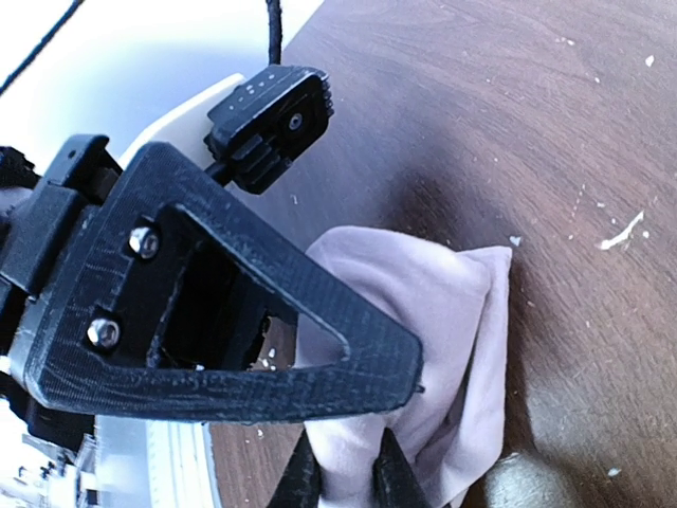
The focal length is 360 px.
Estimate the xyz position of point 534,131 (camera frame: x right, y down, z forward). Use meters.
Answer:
(0.066, -0.041, 0.107)

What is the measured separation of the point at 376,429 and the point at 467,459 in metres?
0.031

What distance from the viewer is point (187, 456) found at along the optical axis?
0.701ft

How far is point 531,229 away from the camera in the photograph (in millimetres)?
99

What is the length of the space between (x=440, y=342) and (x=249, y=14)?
439mm

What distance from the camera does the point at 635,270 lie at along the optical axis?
72 mm

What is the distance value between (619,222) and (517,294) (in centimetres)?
3.7

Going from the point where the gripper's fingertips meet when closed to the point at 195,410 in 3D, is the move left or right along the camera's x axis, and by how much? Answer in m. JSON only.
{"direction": "left", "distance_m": 0.031}

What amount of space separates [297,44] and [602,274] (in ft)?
1.176

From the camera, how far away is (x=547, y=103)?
0.106 meters

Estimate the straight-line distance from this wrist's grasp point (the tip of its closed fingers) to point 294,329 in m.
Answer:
0.085

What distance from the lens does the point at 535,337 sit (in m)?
0.088

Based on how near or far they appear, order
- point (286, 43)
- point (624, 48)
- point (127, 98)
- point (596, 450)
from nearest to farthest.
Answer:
point (596, 450) < point (624, 48) < point (286, 43) < point (127, 98)

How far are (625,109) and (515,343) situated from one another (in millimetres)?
81

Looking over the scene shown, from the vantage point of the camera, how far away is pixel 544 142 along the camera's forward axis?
10.3cm

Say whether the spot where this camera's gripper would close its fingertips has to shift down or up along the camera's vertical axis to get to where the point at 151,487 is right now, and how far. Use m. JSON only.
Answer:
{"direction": "down", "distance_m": 0.159}

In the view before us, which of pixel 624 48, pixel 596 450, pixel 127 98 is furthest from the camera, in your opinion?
pixel 127 98

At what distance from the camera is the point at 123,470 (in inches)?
12.92

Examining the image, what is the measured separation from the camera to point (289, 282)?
75mm

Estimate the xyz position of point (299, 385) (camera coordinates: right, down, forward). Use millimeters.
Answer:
(-9, 27, 68)

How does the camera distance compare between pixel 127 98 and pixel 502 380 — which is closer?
pixel 502 380

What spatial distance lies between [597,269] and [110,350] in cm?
11.9

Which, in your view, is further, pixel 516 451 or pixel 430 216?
pixel 430 216

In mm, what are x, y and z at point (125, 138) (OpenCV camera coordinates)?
(-319, -166, 442)

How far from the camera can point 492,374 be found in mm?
88

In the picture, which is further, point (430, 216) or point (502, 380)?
point (430, 216)

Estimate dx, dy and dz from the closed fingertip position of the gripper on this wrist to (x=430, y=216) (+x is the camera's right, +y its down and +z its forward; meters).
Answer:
(0.031, -0.068, 0.040)
